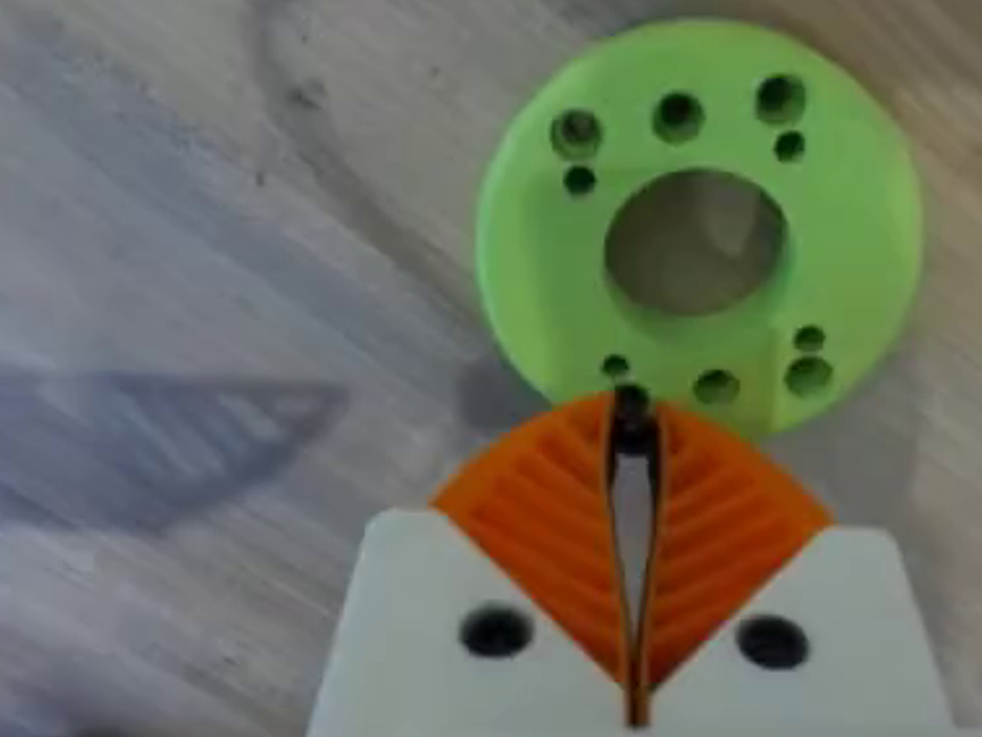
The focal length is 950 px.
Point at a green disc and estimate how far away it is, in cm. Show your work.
Location: (694, 95)
Opposite edges: (486, 182), (919, 261)
Apparent size = sqrt((919 - 486)**2 + (261 - 182)**2) = 440 px
True size ~ 8.9 cm
Distance from the camera = focal length * true size / apparent size = 950 * 8.9 / 440 = 19.2 cm
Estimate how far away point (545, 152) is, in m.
0.18
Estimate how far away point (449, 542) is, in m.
0.14
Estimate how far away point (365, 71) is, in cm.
19.5
